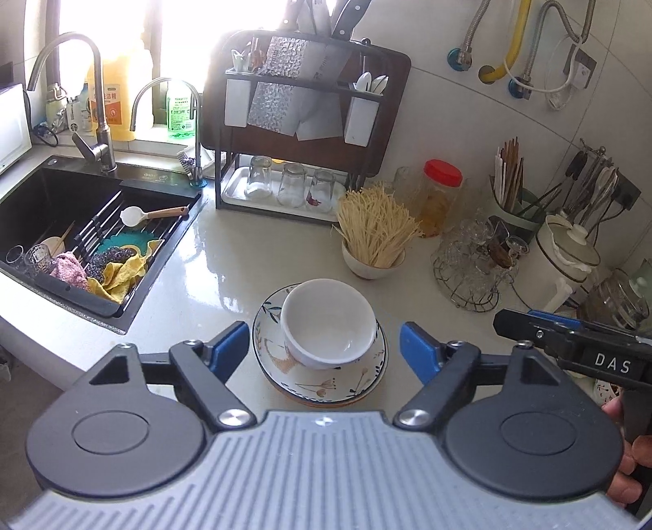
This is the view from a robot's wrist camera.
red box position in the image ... Not in view
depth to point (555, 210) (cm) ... 65.5
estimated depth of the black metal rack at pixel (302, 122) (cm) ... 52.4
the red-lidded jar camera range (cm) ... 64.0
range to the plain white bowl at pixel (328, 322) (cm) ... 41.1
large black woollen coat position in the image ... Not in the image
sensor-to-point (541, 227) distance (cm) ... 58.0
